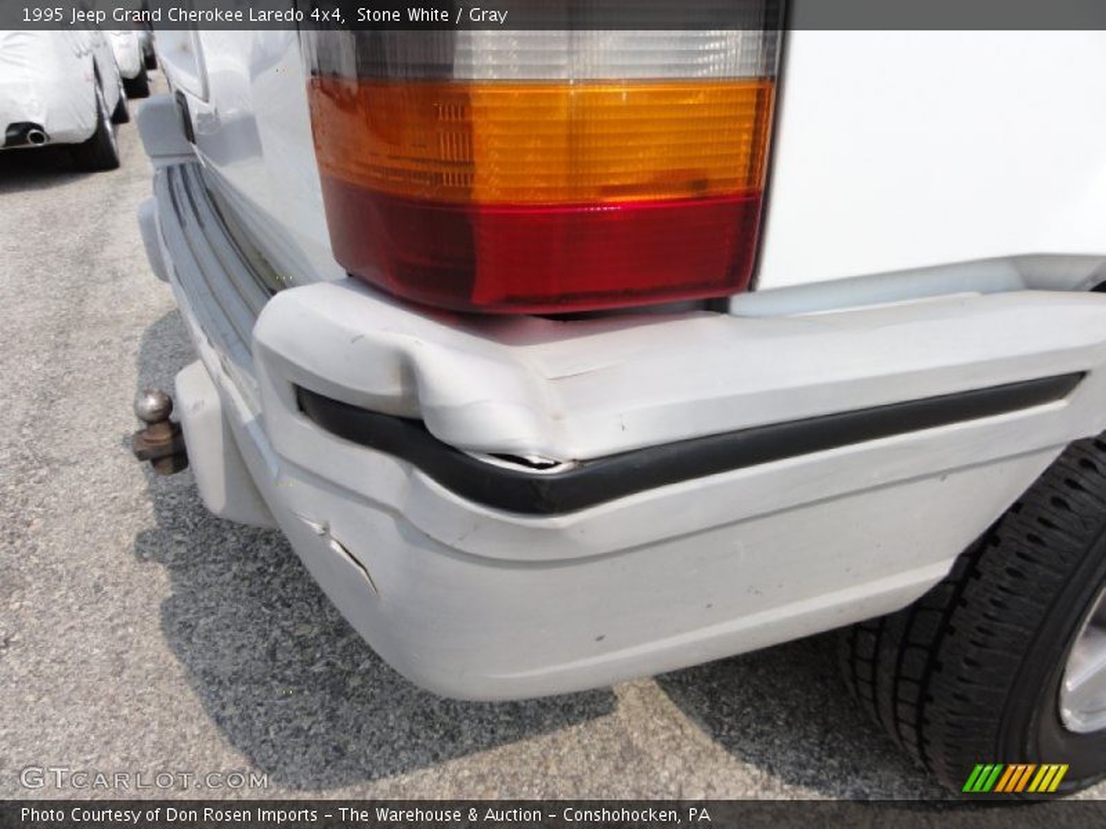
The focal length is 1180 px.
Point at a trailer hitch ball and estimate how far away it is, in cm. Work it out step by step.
Location: (158, 433)
Opposite edges: (147, 388), (169, 474)
Apparent size = √((169 - 147)² + (474 - 388)²) = 89 px
Actual size ≈ 8.2 cm
Distance = focal length × actual size / apparent size = 1180 × 8.2 / 89 = 108.7 cm
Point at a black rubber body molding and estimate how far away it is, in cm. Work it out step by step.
Location: (662, 456)
Opposite edges: (325, 429), (1077, 384)
Apparent size = √((1077 - 325)² + (429 - 384)²) = 753 px
Actual size ≈ 46.5 cm
Distance = focal length × actual size / apparent size = 1180 × 46.5 / 753 = 72.9 cm
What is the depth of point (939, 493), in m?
0.806
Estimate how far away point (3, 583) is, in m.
1.268
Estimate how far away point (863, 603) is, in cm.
84.8
